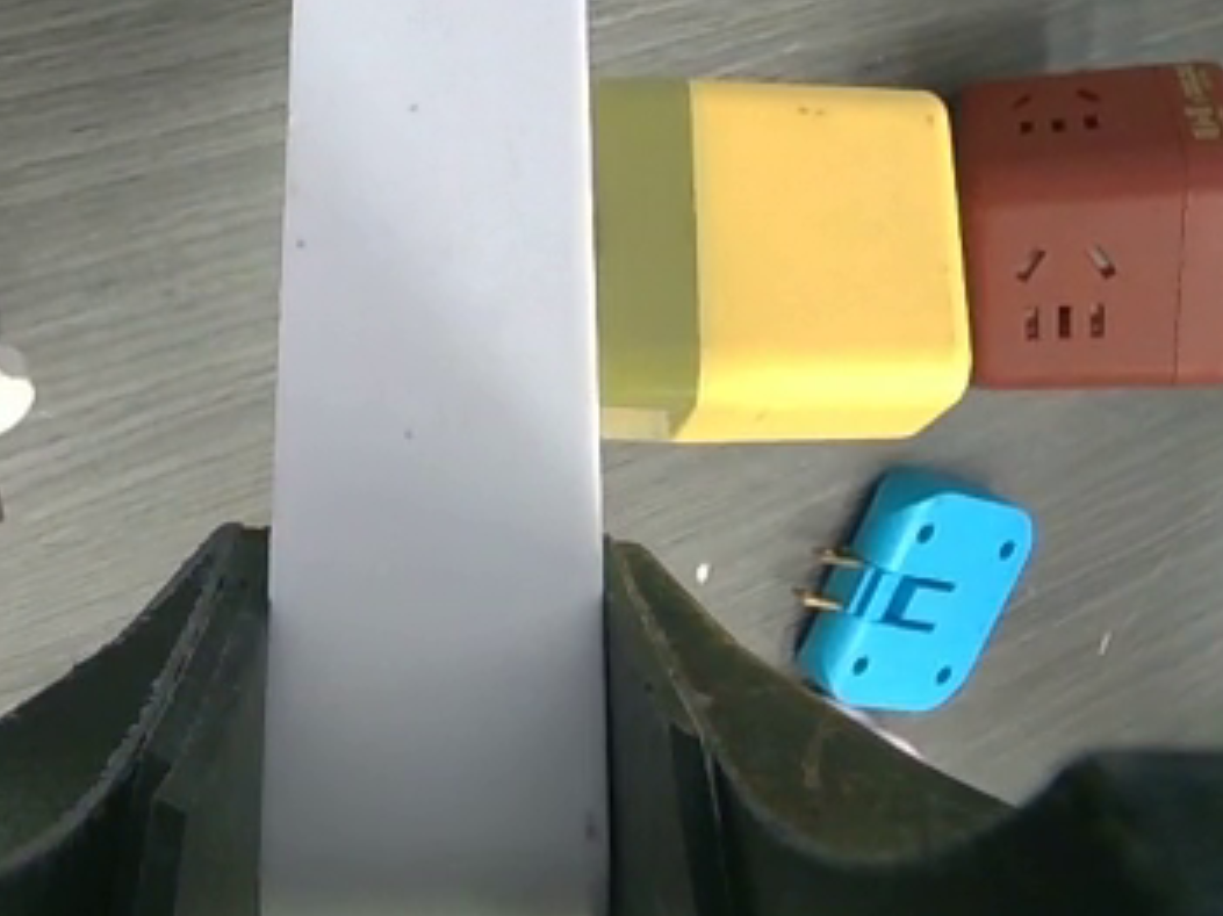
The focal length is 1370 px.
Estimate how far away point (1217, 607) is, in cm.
47.3
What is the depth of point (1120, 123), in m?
0.280
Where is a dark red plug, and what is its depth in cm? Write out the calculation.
Position in the image: (1106, 182)
Endpoints: (1109, 71), (1109, 384)
Size in pixels = 384 − 71 = 313 px
Real size ≈ 6.8 cm
Distance from the camera = focal length × real size ÷ size in pixels = 1370 × 6.8 ÷ 313 = 29.8 cm
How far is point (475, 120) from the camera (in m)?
0.138
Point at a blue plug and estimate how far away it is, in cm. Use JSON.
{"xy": [914, 600], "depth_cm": 36.4}
